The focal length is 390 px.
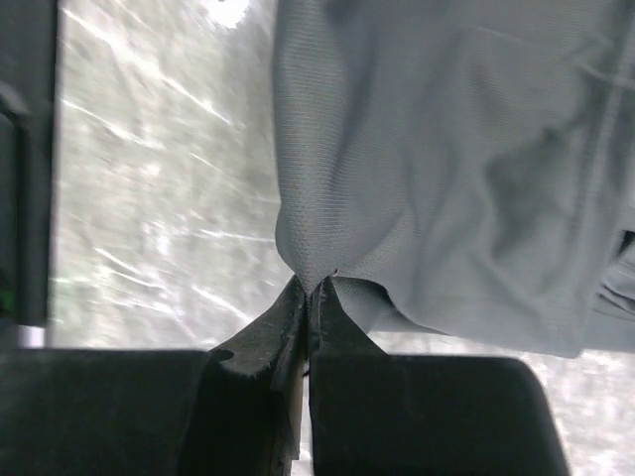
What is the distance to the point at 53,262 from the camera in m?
0.216

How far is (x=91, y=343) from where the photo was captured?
0.230 m

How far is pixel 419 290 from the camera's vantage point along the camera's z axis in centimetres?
22.0

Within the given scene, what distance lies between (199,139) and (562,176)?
0.645ft

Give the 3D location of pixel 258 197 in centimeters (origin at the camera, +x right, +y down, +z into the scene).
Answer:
(-3.6, -2.1, 21.1)

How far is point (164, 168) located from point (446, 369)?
202 mm

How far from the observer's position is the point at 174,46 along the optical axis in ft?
0.623

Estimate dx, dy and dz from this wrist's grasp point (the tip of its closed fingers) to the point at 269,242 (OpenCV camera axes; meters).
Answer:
(-0.026, -0.015, 0.069)

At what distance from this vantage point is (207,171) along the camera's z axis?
206 millimetres

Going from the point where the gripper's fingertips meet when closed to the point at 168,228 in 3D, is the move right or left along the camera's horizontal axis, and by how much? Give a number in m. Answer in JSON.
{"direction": "left", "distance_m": 0.081}

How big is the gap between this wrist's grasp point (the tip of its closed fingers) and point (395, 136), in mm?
96

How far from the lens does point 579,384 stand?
0.829 ft

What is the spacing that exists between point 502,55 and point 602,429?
25.4cm

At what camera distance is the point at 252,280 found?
8.80 inches

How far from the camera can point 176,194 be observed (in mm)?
209

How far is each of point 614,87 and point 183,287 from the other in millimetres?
255

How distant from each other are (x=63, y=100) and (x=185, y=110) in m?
0.061

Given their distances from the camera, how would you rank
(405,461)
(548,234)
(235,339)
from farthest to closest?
(548,234), (235,339), (405,461)

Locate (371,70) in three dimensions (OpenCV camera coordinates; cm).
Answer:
(2.2, -8.0, 18.8)

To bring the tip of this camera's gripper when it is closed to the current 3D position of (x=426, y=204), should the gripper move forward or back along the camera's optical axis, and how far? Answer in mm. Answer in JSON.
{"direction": "forward", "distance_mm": 64}

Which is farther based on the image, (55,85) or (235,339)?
(55,85)

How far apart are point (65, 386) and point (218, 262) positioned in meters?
0.192

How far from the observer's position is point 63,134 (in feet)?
0.650

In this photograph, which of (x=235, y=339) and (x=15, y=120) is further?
(x=15, y=120)

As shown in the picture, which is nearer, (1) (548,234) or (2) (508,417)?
(2) (508,417)

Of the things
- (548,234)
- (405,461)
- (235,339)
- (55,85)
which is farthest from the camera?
(548,234)

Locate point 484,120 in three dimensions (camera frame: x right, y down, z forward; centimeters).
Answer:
(8.4, -6.1, 20.4)
